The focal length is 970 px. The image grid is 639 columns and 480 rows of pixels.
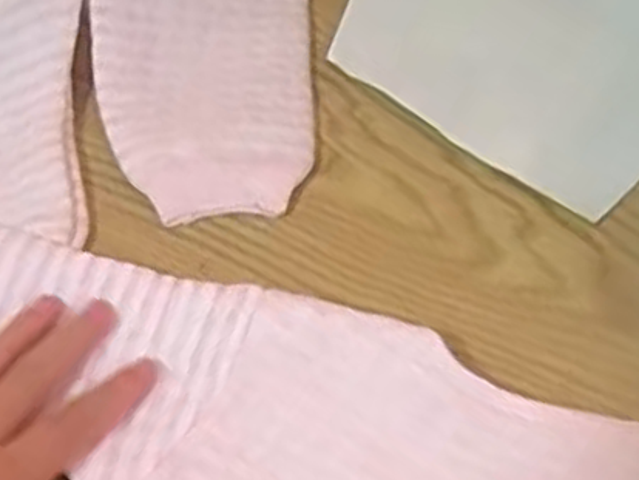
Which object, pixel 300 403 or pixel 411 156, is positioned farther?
pixel 411 156

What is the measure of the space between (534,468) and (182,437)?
136 millimetres

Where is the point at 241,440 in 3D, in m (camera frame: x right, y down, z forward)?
(-0.031, 0.081, 0.388)

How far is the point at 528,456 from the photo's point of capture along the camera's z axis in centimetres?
38.7

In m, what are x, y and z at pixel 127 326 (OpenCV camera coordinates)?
(-0.084, 0.038, 0.420)

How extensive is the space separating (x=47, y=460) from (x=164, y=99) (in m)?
0.21

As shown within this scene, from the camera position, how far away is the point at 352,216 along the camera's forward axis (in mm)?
477

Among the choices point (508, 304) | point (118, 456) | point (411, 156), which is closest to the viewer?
point (118, 456)

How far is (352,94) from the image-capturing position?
0.52m

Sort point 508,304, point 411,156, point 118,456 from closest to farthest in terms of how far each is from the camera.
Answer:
1. point 118,456
2. point 508,304
3. point 411,156

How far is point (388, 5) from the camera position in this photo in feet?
1.85

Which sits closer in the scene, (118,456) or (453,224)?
(118,456)

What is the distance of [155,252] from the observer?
0.45m

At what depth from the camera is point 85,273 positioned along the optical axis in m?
0.43

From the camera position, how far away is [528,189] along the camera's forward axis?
497 mm

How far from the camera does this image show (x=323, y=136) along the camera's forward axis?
500mm

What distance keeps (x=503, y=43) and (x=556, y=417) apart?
0.23 m

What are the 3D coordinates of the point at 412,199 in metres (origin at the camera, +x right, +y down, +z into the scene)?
(0.044, -0.019, 0.489)

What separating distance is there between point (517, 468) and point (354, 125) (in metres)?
0.20

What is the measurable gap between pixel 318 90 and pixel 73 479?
245 millimetres

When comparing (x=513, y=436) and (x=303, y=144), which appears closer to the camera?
(x=513, y=436)

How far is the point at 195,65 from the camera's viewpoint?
0.51 metres

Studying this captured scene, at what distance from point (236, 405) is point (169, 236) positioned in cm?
9.9
